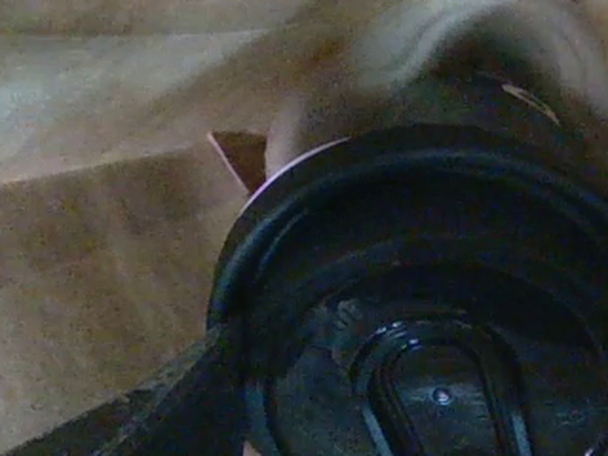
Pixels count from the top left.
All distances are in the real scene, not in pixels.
The direct distance between the spot at (483, 189) and the spot at (432, 200) works out to 9 millimeters.
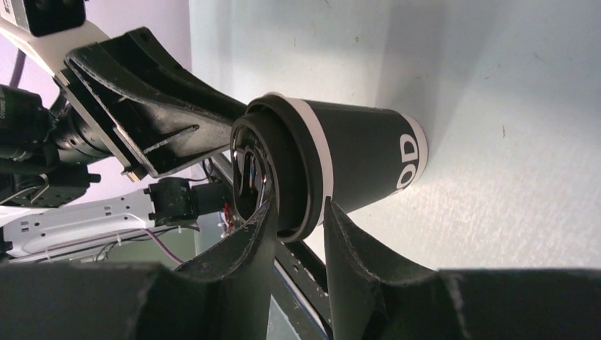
The direct distance between the spot at (319, 25) and the spot at (322, 264) works out to 269 millimeters.
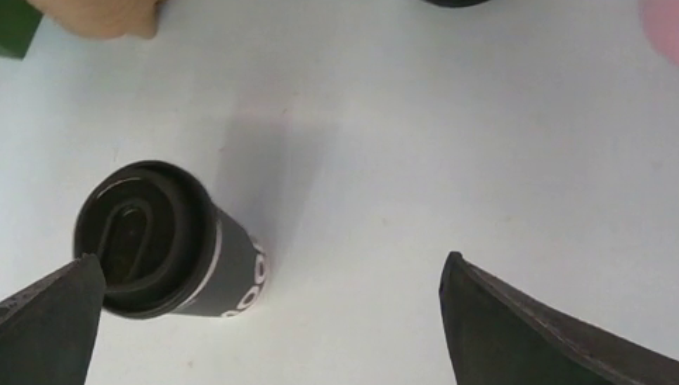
The direct distance between the spot at (179, 248) and the spot at (243, 255) works out to 72 millimeters.
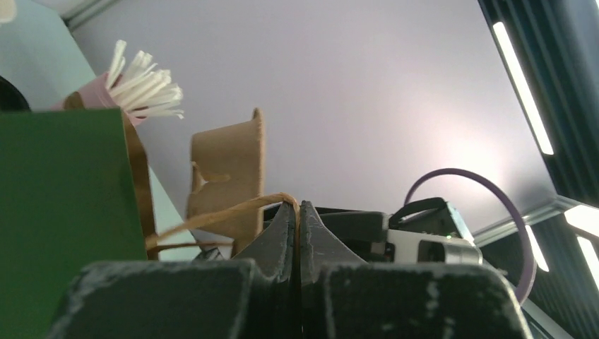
The direct distance between the spot at (477, 134) and the spot at (314, 203) works out to 481 millimeters.
